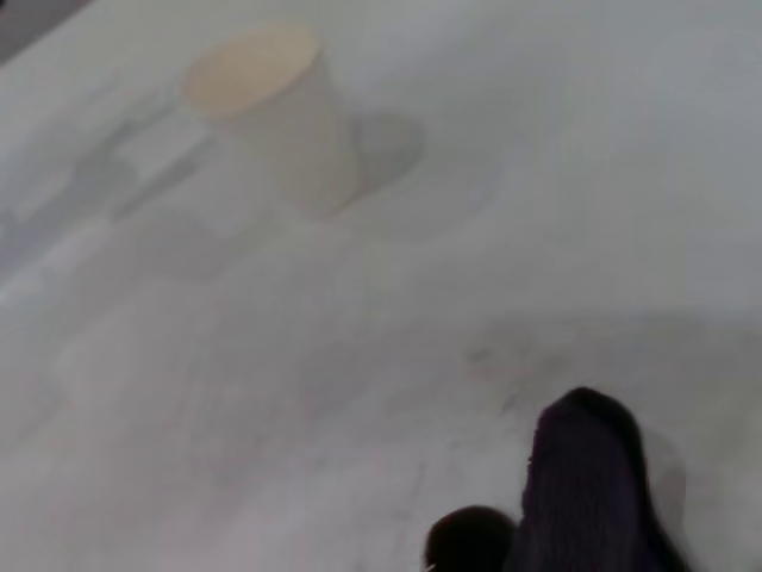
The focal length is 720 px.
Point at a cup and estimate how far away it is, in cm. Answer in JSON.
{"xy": [280, 113], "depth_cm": 32.2}
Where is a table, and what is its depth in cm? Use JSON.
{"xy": [180, 395], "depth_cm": 34.1}
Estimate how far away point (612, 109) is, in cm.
36.3
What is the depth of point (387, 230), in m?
0.363
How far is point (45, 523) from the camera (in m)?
0.321
